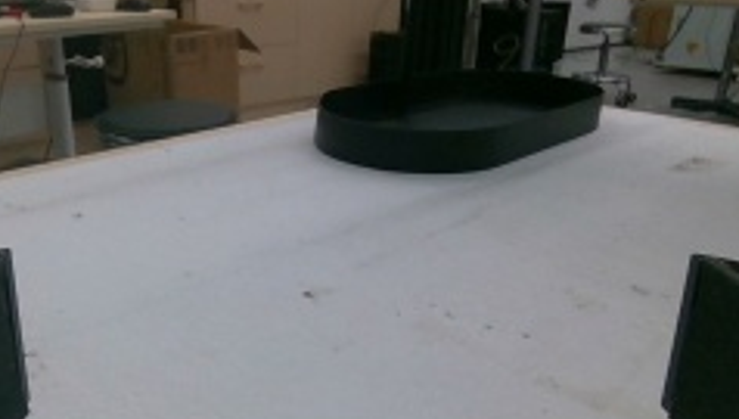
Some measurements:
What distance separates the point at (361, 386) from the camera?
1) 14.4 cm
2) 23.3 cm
2
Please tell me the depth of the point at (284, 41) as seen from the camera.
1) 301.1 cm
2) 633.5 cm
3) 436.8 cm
1
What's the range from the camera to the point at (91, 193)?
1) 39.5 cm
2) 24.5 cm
1
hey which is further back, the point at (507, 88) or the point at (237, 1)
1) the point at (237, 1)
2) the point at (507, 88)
1
